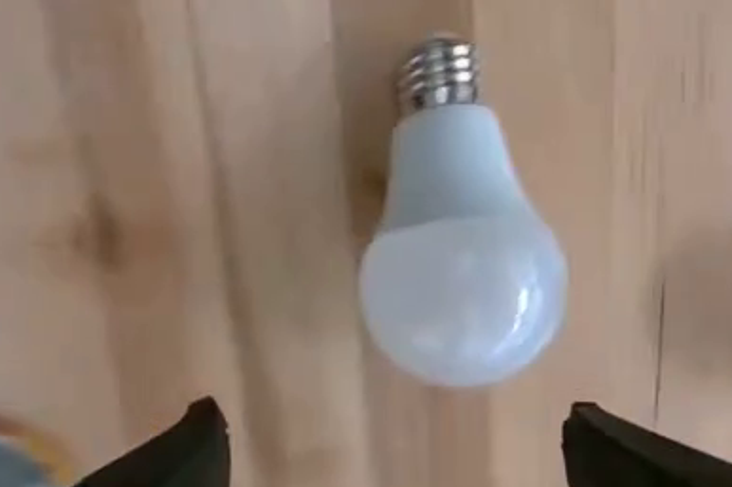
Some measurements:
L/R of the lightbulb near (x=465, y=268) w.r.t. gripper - right
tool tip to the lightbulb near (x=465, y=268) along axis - 54 mm
